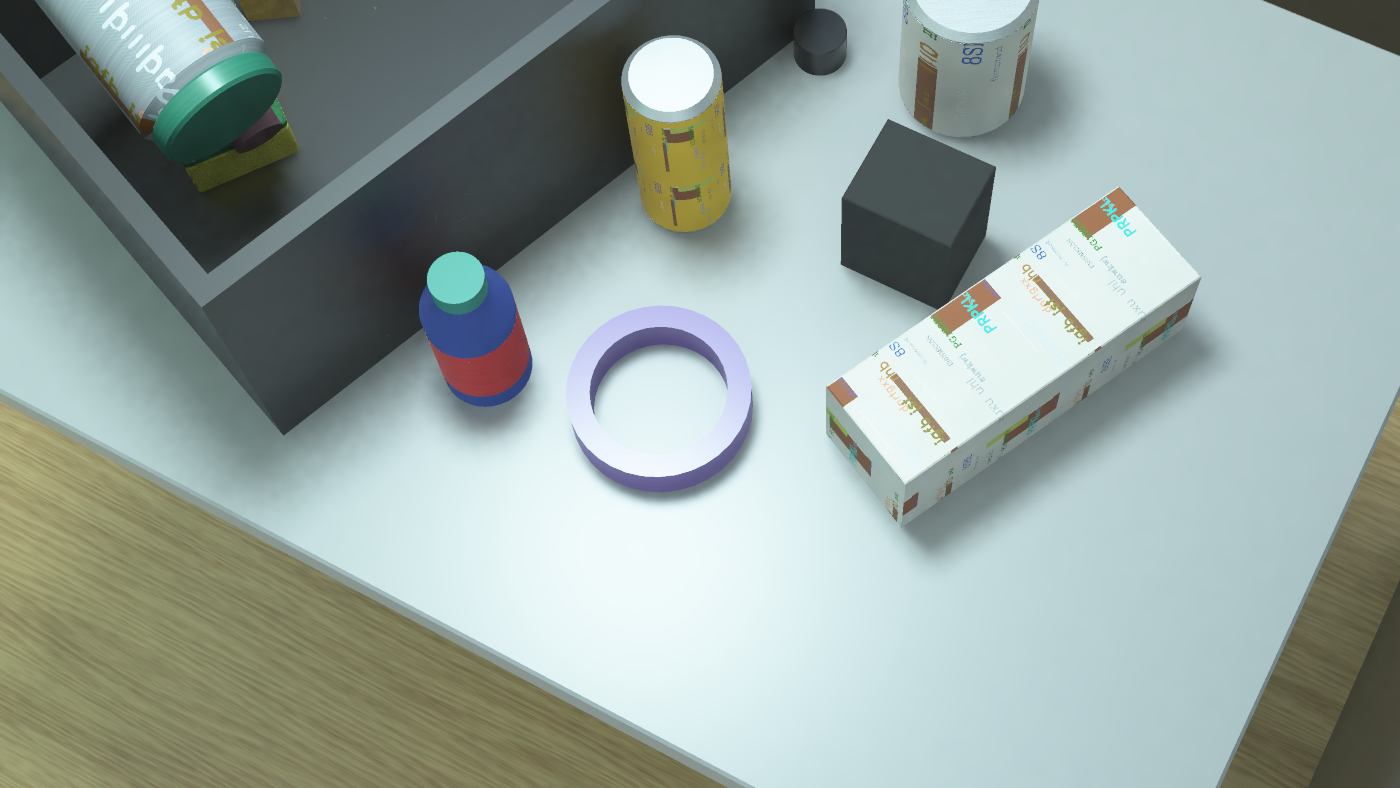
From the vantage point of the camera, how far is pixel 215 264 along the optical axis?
4.049 ft

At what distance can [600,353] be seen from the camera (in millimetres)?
1176

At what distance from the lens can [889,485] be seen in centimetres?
111.9

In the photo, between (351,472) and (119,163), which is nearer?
(351,472)

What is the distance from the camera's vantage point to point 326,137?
4.144 ft

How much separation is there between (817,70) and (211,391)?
0.399 m

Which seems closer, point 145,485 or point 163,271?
point 163,271

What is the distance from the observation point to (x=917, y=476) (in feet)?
3.581

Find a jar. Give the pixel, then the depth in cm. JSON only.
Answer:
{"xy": [174, 67], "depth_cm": 109.7}

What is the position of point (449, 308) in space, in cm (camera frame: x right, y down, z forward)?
(-13.0, -4.4, 109.9)

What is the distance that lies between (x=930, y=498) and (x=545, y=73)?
30.4 cm

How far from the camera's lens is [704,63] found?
43.95 inches

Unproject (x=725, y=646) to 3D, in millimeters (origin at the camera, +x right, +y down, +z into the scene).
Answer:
(14, 135, 1132)

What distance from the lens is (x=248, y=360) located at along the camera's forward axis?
43.52 inches

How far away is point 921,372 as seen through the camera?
1.112 metres

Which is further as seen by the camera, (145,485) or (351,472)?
(145,485)

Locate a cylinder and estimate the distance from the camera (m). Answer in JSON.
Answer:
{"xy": [820, 41], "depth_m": 1.245}

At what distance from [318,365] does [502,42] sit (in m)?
0.247

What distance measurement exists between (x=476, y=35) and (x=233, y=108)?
202 millimetres
